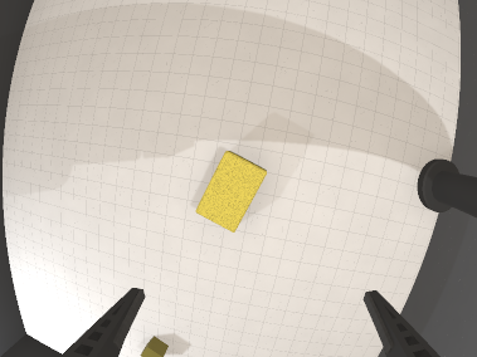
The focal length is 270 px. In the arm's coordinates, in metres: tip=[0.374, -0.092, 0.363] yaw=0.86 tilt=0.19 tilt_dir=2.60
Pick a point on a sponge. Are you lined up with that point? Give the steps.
Sponge: pixel (230, 190)
Spot straight below the gripper: (261, 186)
Gap right in the image ≈ -0.042 m
Gap up in the image ≈ 0.000 m
Image right, in the arm's axes = (cos(yaw), sin(yaw)) = (cos(0.86), sin(0.86)) = (0.652, 0.758)
Image up, in the arm's axes = (-sin(yaw), cos(yaw)) = (-0.758, 0.652)
Move = gap right × image right + gap up × image up = -0.042 × (0.652, 0.758) + 0.000 × (-0.758, 0.652) = (-0.027, -0.032) m
Goal = tip + move = (0.374, -0.092) + (-0.027, -0.032) = (0.347, -0.124) m
Distance to move = √((-0.027)² + (-0.032)²) = 0.042 m
Lined up (within 0.02 m)? 0.042 ≥ 0.02, so no
